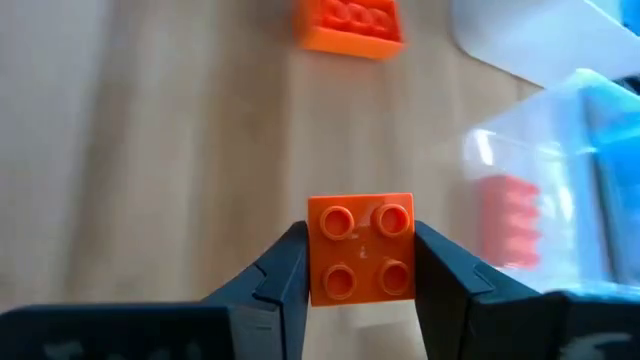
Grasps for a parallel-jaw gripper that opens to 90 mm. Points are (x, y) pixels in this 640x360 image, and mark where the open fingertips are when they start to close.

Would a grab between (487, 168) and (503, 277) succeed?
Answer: Yes

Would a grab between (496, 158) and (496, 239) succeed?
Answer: No

